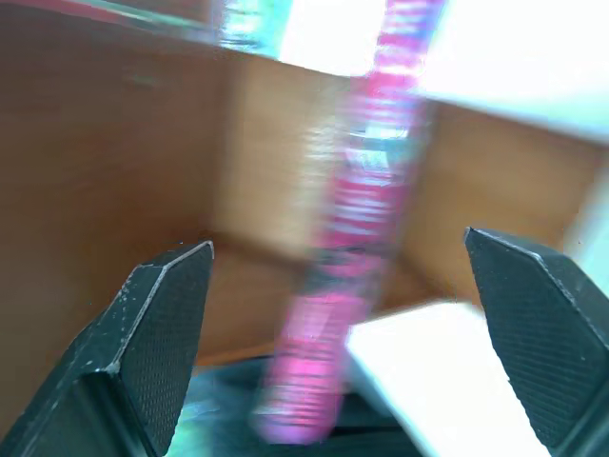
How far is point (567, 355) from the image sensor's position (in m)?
0.065

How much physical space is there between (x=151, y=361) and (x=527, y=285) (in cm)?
7.5

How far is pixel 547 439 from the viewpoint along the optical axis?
0.071 metres

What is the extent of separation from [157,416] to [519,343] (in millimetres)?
75

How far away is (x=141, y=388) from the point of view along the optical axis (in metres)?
0.064

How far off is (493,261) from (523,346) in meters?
0.021

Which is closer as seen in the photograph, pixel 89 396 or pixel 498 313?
pixel 89 396

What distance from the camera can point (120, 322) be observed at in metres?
0.065

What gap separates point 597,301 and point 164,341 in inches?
3.14

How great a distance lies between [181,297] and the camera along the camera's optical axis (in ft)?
0.264

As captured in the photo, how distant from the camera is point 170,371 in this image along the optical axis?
7.5 cm

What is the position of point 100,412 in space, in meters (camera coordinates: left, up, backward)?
(0.033, -0.030, -0.060)

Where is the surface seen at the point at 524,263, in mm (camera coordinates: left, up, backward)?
(-46, -7, -78)

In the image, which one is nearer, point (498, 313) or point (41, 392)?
point (41, 392)

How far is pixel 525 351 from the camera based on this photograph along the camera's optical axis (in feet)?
0.253

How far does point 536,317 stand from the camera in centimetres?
7.4

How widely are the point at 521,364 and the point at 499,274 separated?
0.020 metres

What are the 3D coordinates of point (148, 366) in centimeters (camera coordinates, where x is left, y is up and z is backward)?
(2.8, -2.4, -6.6)

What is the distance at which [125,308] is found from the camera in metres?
0.067
